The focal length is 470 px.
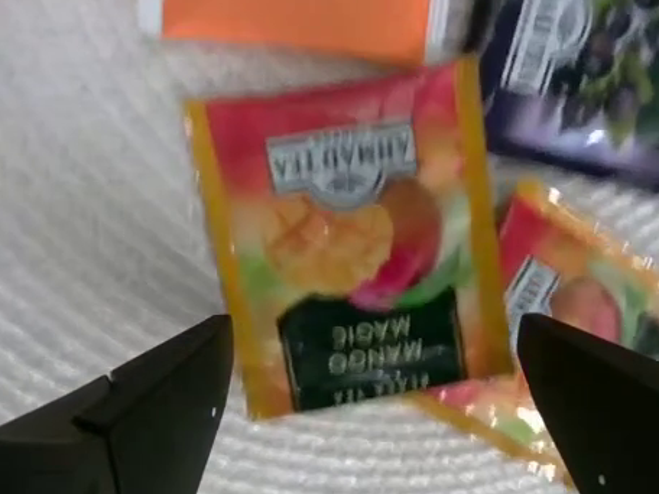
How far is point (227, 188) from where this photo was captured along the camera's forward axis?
107 mm

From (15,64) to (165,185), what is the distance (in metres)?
0.038

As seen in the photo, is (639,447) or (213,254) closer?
(639,447)

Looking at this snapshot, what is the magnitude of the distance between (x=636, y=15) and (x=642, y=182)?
1.64 inches

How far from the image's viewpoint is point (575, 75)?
114 mm

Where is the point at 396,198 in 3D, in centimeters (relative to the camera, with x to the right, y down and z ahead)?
(1.6, -1.1, 11.1)

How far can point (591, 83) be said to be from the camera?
11.5cm

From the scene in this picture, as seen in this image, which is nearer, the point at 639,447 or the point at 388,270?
the point at 639,447

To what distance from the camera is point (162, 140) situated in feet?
0.340

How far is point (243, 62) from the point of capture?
0.103 metres

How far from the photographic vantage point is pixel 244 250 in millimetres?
109

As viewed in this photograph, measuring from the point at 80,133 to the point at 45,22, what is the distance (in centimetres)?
2.3

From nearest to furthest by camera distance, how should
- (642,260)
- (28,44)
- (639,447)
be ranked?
(639,447) → (28,44) → (642,260)

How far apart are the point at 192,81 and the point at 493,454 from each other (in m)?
0.126

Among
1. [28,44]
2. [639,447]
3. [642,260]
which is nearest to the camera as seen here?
[639,447]

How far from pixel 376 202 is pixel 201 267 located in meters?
0.044

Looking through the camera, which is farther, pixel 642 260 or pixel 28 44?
pixel 642 260

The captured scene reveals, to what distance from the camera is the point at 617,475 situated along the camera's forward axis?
0.242 ft

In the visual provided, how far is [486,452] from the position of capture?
5.17 inches

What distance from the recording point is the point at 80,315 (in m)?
0.107

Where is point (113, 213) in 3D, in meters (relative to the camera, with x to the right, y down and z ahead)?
(-0.048, -0.007, 0.105)

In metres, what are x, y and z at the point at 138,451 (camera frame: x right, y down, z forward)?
(-0.027, 0.028, 0.065)

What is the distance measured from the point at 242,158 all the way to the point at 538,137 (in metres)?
0.072
